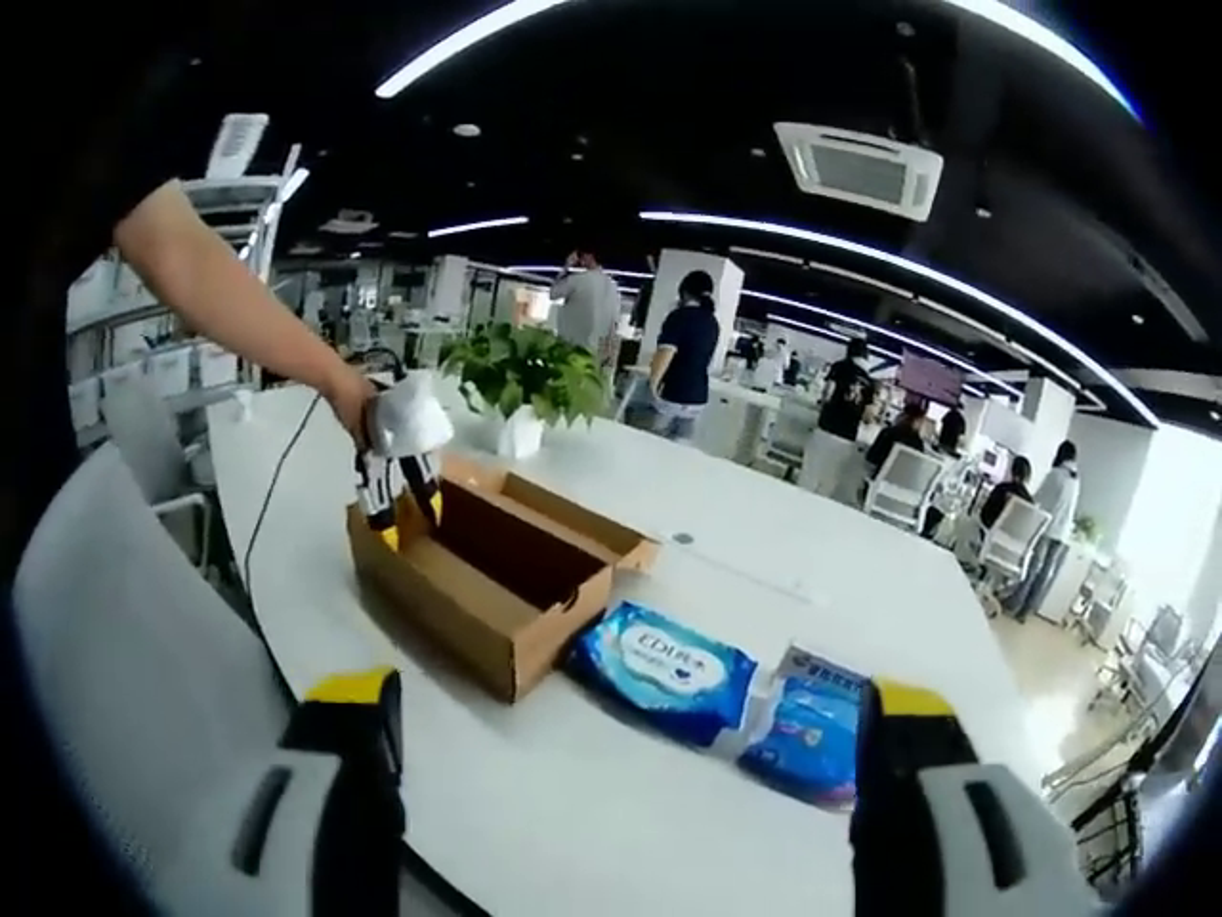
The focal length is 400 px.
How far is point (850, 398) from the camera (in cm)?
250.0
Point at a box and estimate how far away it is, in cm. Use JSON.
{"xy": [501, 574], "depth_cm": 48.6}
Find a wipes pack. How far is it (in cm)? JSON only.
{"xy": [665, 669], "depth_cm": 35.5}
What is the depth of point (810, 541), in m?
0.780
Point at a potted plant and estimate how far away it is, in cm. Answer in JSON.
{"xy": [526, 373], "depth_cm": 78.1}
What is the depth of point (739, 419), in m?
3.280
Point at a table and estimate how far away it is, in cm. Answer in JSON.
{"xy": [802, 554], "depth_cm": 71.8}
